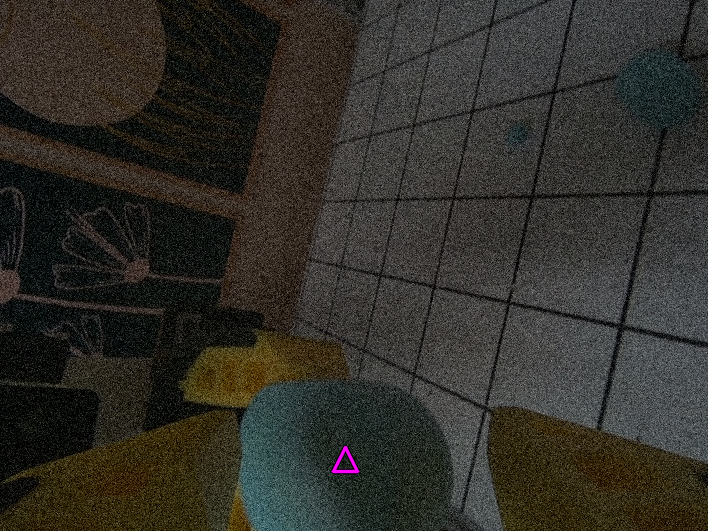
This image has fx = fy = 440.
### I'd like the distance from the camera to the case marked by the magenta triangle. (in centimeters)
9.0

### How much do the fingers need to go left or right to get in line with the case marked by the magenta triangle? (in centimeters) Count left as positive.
+0.4

